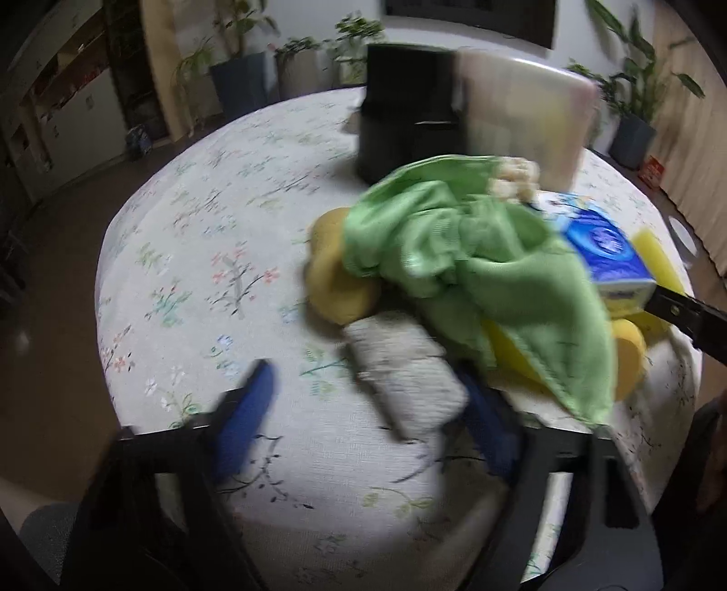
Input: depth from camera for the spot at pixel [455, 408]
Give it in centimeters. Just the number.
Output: 9.2
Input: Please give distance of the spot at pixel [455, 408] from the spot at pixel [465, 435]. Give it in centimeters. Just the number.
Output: 2.2
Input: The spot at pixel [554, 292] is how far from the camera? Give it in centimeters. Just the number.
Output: 6.9
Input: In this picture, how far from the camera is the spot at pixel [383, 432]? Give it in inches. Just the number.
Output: 4.1
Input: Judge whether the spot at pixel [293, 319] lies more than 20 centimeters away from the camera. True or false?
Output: False.
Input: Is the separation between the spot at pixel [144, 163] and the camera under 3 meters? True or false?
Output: True.
